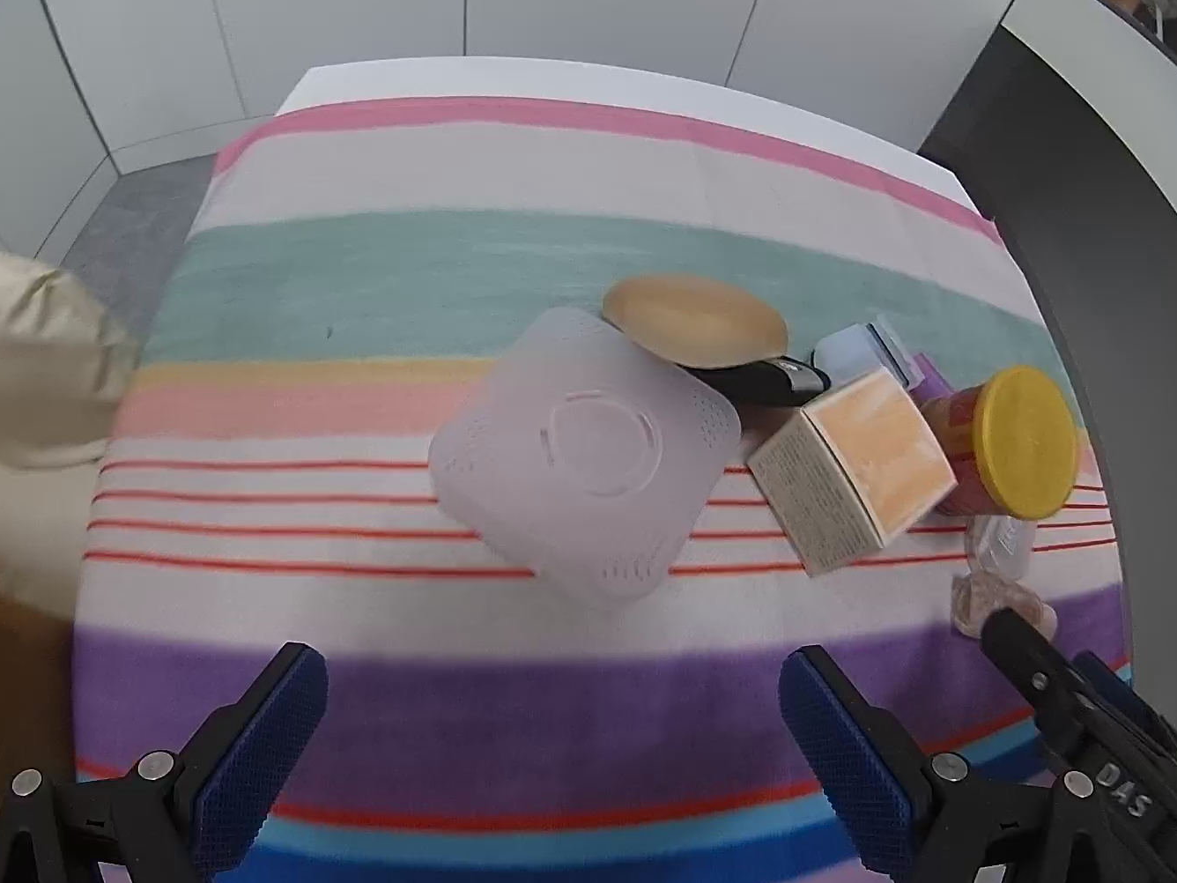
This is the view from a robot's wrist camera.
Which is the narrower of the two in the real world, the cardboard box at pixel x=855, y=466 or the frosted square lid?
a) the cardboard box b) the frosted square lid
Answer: a) the cardboard box
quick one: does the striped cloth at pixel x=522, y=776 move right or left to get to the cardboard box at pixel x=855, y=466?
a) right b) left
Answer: a) right
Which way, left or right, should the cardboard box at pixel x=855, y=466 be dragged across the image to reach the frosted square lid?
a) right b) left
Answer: b) left
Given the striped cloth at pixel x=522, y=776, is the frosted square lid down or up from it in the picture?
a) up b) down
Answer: a) up
